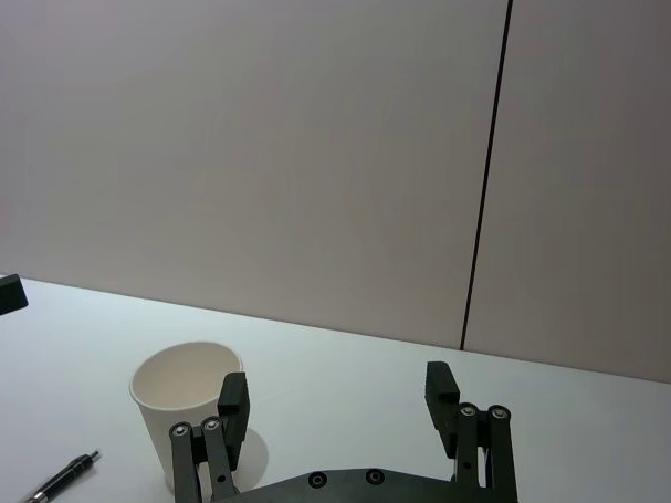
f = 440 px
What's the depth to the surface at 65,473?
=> 40.3 cm
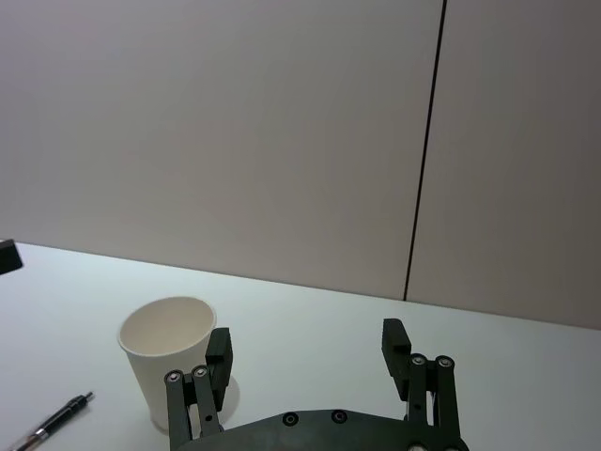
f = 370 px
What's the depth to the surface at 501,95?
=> 43.1 cm
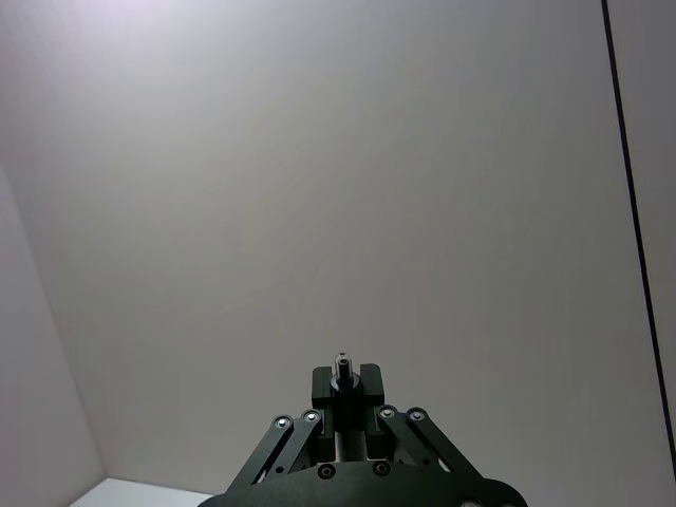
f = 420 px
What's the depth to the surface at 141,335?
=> 72.3 cm
